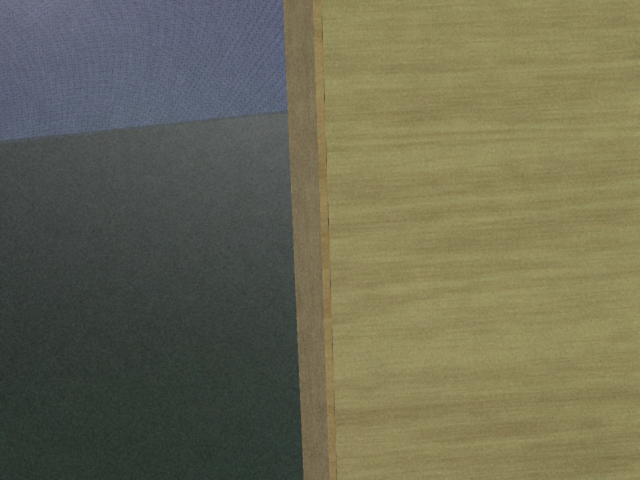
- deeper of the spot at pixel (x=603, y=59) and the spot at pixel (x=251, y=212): The spot at pixel (x=251, y=212)
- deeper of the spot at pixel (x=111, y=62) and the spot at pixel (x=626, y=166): The spot at pixel (x=111, y=62)
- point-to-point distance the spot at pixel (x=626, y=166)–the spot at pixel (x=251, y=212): 726 mm
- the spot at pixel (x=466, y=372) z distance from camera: 512 mm
